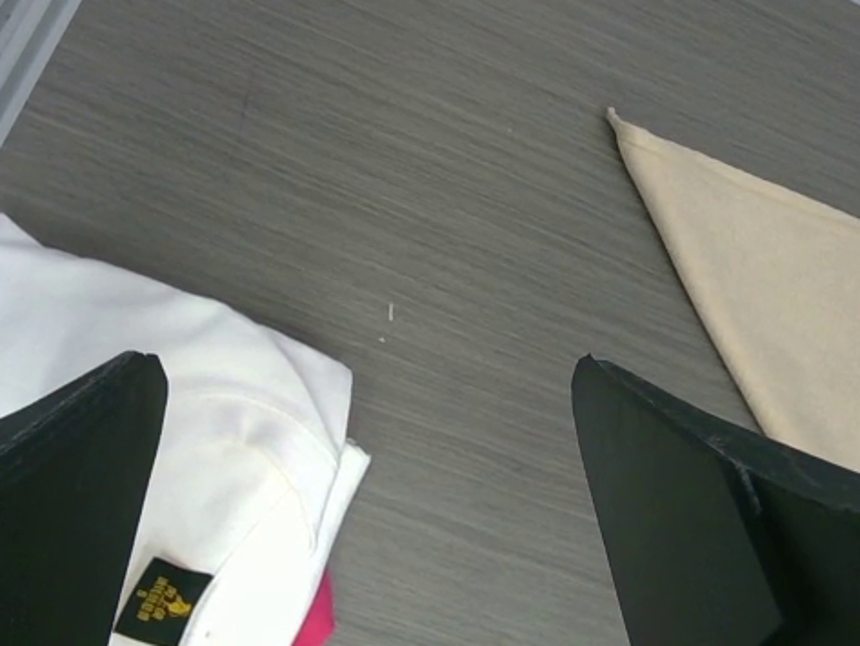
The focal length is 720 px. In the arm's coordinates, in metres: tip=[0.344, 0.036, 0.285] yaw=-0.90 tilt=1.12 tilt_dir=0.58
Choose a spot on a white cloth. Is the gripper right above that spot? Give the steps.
White cloth: pixel (259, 472)
Spot straight below the gripper: (287, 421)
Gap right in the picture ~ -0.013 m
Gap up in the picture ~ -0.024 m
Picture right, in the arm's axes = (cos(yaw), sin(yaw)) = (cos(-0.90), sin(-0.90)) = (0.622, -0.783)
Picture up, in the arm's axes = (-sin(yaw), cos(yaw)) = (0.783, 0.622)
Move = gap right * picture right + gap up * picture up = -0.013 * (0.622, -0.783) + (-0.024) * (0.783, 0.622) = (-0.027, -0.005) m
Goal = tip + move = (0.344, 0.036) + (-0.027, -0.005) = (0.317, 0.031) m
Length of the move = sqrt((-0.027)**2 + (-0.005)**2) = 0.027 m
Lined up (within 0.02 m)? 0.027 >= 0.02, so no
